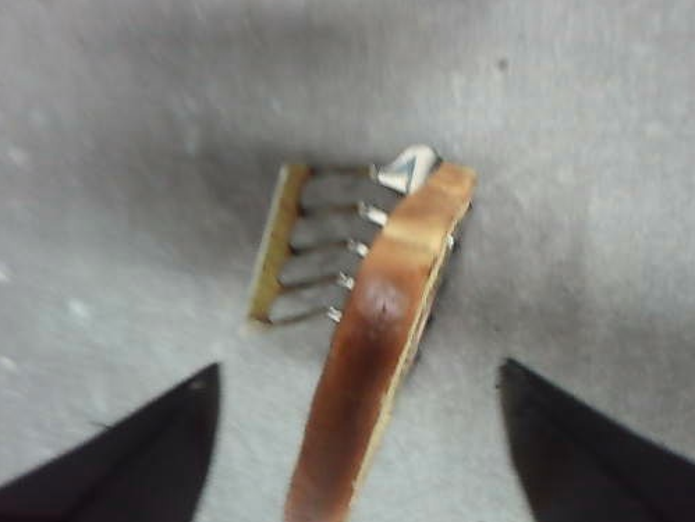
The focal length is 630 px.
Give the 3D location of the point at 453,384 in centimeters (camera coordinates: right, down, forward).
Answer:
(5.2, 6.1, 30.8)

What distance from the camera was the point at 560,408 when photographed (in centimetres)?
10.5

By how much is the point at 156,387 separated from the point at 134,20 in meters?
0.21

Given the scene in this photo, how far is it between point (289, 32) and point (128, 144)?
0.12m

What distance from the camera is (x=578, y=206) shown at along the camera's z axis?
0.27 m

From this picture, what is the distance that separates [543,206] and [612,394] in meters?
0.09

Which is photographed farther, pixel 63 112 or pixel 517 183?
pixel 63 112

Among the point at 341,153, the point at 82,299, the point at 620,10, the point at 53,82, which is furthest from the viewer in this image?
the point at 82,299

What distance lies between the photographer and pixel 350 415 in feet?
0.55

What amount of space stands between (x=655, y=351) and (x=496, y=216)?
0.09 m

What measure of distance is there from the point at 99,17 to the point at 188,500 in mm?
320

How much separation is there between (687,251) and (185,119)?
9.95 inches

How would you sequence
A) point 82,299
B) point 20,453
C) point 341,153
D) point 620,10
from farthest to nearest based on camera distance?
1. point 20,453
2. point 82,299
3. point 341,153
4. point 620,10

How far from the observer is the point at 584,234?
0.27 m

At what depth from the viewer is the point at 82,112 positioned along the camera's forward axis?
37.3 cm

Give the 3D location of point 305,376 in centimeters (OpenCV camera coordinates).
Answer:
(-2.3, 6.3, 34.4)

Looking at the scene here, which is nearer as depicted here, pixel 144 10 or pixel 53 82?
pixel 144 10

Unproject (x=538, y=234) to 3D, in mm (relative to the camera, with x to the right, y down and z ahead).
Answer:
(84, -12, 277)

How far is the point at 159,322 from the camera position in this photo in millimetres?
380

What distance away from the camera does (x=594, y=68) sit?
0.838ft

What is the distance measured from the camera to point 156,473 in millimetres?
98

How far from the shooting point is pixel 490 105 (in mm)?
275
